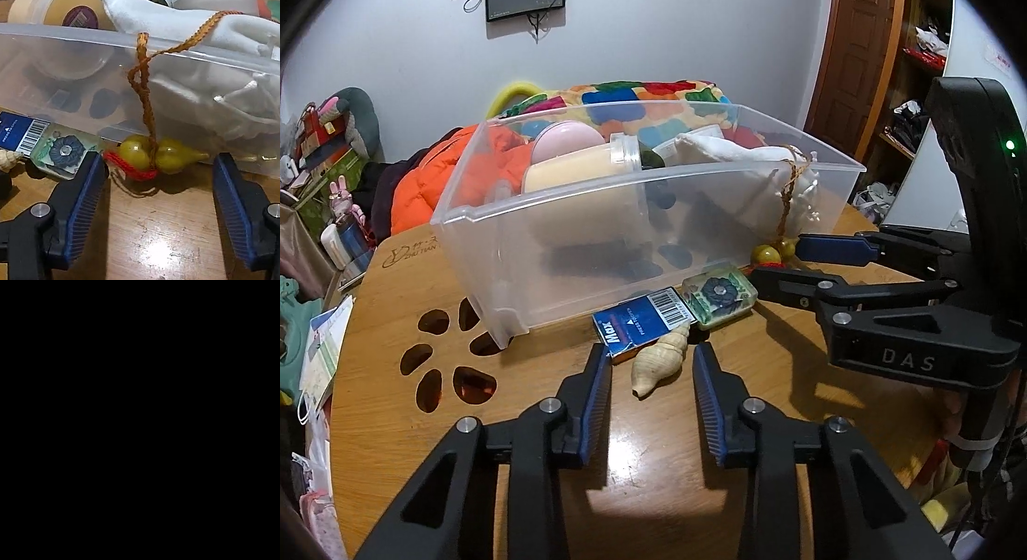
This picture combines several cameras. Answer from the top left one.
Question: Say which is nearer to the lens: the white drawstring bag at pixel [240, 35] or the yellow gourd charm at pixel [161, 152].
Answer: The white drawstring bag

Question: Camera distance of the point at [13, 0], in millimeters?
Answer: 189 millimeters

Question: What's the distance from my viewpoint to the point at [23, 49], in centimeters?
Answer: 10 centimeters

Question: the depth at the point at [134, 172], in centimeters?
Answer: 12 centimeters

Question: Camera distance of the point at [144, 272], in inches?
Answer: 4 inches

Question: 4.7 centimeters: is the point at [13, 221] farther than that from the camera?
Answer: Yes

